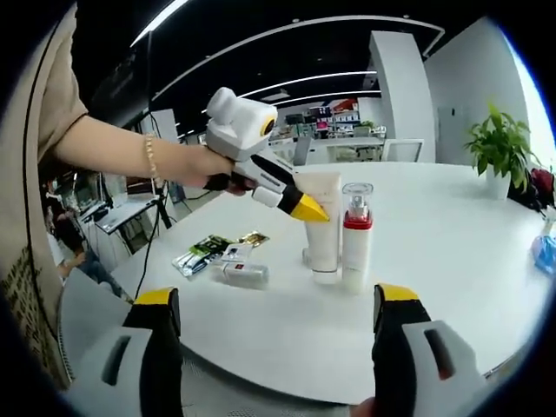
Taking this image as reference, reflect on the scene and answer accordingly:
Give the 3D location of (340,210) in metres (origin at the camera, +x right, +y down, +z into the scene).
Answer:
(0.082, 0.003, 0.227)

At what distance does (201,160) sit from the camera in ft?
0.660

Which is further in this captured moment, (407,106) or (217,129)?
(407,106)

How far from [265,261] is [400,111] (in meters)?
2.639

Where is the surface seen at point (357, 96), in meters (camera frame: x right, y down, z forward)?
(2.561, -3.530, 4.589)

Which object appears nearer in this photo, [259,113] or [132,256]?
[259,113]

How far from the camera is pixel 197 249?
17.71 inches

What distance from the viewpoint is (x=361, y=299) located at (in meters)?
0.232

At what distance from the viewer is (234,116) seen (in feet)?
0.574

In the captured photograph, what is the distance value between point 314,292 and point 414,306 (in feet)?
0.733

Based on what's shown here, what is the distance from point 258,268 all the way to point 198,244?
0.244 metres

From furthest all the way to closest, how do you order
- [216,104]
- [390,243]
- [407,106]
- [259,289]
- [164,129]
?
[164,129] → [407,106] → [390,243] → [259,289] → [216,104]

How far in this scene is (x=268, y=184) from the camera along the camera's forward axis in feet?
0.669

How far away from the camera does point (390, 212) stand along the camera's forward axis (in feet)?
1.443

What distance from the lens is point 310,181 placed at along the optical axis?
21.5cm

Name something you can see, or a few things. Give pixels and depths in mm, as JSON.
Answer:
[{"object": "small white bottle", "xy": [244, 274], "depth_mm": 310}, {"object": "tube", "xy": [325, 234], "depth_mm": 242}]

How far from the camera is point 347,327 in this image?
19.5 cm

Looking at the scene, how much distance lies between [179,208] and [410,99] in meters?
4.380
